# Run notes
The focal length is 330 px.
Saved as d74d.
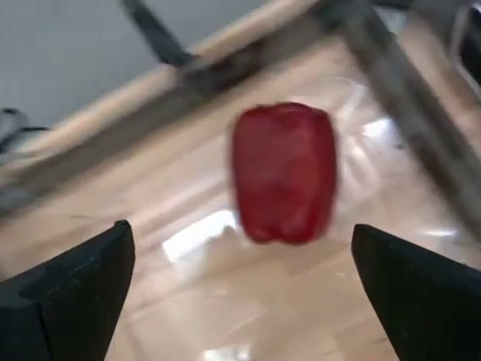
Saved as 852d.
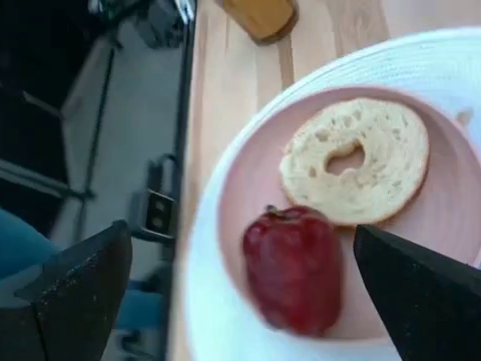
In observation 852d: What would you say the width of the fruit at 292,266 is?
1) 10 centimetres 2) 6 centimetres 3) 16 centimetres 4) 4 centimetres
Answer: 2) 6 centimetres
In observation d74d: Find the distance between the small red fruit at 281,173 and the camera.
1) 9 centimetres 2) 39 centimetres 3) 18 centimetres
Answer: 3) 18 centimetres
